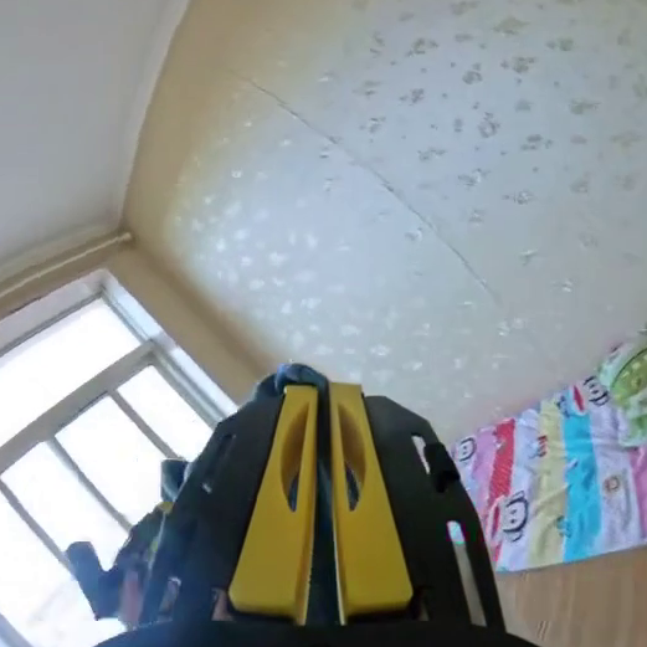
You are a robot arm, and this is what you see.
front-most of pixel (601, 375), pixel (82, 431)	Pixel (601, 375).
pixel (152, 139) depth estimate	198 centimeters.
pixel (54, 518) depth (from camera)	127 centimeters.
